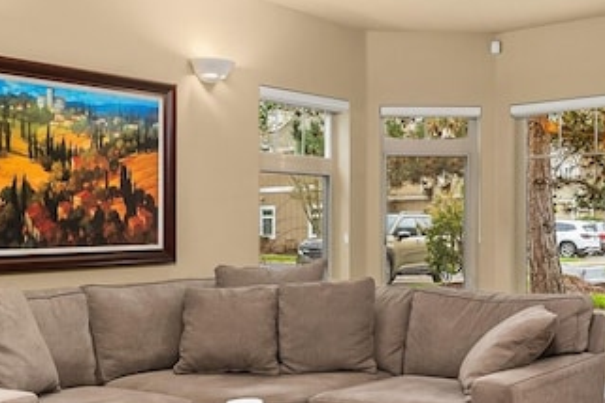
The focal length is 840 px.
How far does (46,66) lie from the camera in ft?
13.0

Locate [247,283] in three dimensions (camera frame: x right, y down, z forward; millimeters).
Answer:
(-268, 407, 4150)

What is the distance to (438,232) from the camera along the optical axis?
6092mm

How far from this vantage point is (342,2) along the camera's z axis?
519 centimetres

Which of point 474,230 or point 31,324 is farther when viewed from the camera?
point 474,230

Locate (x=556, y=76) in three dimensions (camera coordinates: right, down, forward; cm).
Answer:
(175, -86, 576)

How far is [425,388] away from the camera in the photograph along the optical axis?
3.30 meters

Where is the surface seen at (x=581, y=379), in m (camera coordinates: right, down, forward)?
(1.11, 0.70, 3.23)

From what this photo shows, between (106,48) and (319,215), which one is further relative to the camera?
(319,215)

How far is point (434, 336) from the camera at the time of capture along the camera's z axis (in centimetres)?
373

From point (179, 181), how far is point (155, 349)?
3.54 feet

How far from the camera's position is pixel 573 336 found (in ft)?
11.2

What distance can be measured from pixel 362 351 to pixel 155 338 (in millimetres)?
959

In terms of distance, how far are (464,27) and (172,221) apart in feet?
8.54

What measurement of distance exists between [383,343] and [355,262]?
1.86 m

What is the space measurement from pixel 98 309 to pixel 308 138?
2247mm

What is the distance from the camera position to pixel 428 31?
5949mm

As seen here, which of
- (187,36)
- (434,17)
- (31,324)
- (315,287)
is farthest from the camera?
(434,17)

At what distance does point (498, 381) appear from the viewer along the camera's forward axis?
280cm

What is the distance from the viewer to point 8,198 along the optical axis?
3793mm

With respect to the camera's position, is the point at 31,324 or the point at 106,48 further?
the point at 106,48

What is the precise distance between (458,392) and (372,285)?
92cm

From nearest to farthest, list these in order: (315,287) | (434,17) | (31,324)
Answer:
(31,324) < (315,287) < (434,17)
